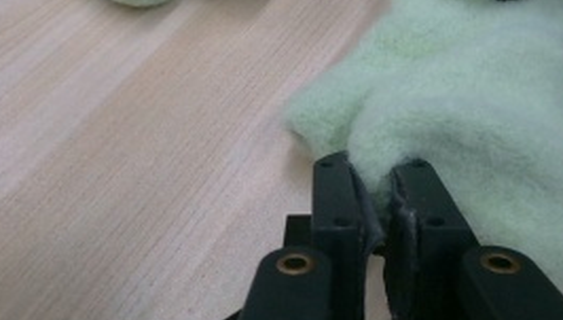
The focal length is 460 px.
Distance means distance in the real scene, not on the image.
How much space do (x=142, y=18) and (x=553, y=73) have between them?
129 millimetres

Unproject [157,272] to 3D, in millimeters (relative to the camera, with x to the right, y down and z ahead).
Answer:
(-31, 28, 120)

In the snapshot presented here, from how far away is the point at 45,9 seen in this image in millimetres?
166

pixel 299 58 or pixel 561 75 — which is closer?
pixel 561 75

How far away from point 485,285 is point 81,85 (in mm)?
133

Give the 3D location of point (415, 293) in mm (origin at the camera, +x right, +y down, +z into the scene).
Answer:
(21, 21, 71)

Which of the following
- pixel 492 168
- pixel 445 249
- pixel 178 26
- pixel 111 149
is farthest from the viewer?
pixel 178 26

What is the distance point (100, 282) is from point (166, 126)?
4.7 centimetres

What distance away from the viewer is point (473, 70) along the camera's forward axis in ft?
0.34

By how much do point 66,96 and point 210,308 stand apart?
80 mm

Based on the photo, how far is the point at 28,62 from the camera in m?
0.15

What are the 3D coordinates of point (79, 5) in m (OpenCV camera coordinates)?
(-0.069, -0.053, 0.166)

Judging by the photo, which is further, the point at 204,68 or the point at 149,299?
the point at 204,68

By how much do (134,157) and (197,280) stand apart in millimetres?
41

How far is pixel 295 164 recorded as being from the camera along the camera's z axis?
0.13 m

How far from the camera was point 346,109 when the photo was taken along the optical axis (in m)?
0.10

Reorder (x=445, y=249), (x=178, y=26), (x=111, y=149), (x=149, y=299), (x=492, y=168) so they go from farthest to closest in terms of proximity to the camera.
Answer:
(x=178, y=26), (x=111, y=149), (x=149, y=299), (x=492, y=168), (x=445, y=249)

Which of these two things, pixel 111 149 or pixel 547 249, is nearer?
pixel 547 249

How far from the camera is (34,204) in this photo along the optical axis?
0.13 meters

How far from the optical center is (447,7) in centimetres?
11.9

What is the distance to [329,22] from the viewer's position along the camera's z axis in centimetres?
15.5

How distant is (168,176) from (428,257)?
8.3 centimetres

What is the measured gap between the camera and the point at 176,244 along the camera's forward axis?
0.404 ft
